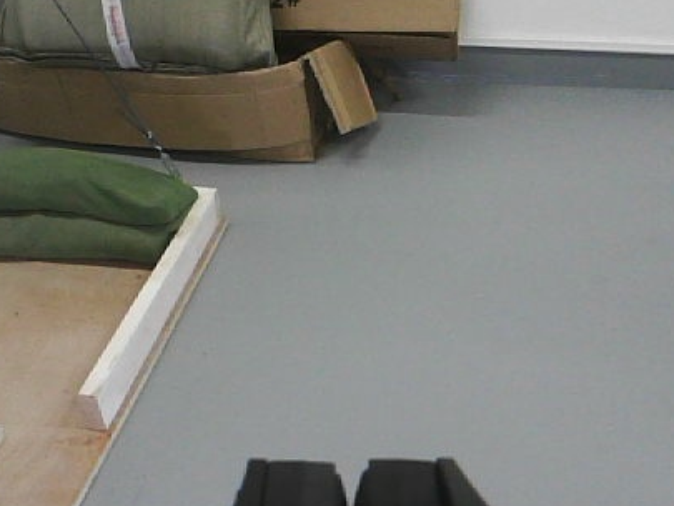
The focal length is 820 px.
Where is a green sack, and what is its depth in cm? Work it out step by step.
Position in the image: (24, 178)
Edges: (69, 213), (75, 150)
Apparent span = √((75 - 69)² + (213 - 150)²) = 63 px
Actual span ≈ 13.2 cm
Depth = focal length × actual span / apparent span = 820 × 13.2 / 63 = 171.8 cm
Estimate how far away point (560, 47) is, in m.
2.323
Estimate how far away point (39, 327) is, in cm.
154.2
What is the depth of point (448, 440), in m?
1.315
